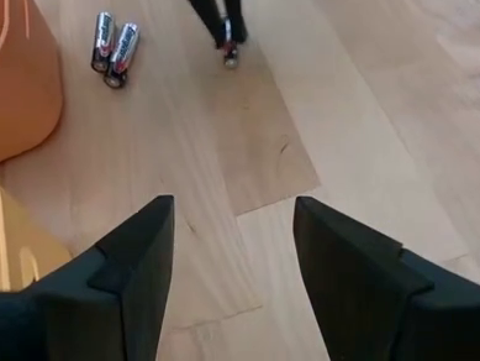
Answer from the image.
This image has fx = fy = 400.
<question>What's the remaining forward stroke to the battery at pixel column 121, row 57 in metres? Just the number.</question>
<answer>0.180</answer>
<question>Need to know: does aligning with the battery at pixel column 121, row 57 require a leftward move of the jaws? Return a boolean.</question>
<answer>True</answer>
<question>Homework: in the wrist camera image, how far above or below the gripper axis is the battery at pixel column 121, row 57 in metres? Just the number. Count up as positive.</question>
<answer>0.012</answer>
